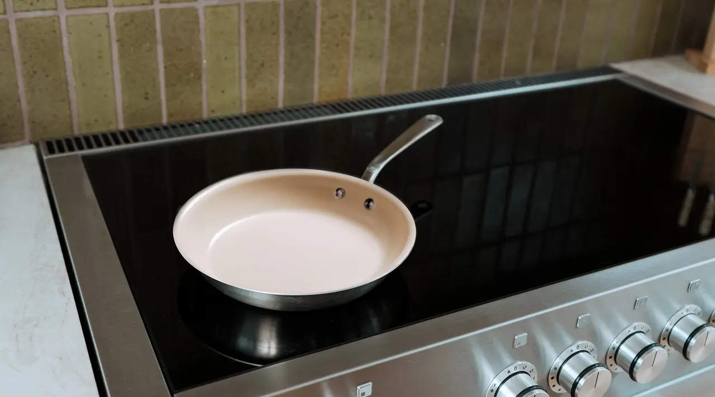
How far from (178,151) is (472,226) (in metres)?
0.39

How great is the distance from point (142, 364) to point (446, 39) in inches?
29.0

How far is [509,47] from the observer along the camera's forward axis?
45.1 inches

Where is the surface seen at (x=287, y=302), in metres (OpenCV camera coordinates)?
(-0.06, 0.09, 0.58)

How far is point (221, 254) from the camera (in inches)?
26.9

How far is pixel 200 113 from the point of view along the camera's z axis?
0.97 m

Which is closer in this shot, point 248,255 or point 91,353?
point 91,353

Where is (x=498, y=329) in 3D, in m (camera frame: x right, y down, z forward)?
(0.12, 0.11, 0.59)

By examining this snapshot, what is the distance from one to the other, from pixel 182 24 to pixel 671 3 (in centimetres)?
89

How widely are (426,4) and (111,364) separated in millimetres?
729

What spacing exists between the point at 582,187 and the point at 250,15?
19.3 inches

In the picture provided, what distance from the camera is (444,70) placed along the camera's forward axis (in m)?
1.11

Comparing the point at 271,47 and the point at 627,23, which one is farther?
the point at 627,23

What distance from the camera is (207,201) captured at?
710 mm

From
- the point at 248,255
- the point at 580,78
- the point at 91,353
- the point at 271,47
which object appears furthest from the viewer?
the point at 580,78

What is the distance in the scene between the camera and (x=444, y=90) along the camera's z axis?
1.11 metres

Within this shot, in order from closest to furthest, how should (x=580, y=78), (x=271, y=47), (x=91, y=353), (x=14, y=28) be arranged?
(x=91, y=353) → (x=14, y=28) → (x=271, y=47) → (x=580, y=78)

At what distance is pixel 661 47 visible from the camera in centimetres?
129

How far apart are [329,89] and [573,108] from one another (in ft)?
1.24

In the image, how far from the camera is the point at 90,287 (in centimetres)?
61

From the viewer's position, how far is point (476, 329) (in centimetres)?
58

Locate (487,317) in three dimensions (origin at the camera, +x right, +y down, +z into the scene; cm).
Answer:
(11, 10, 60)
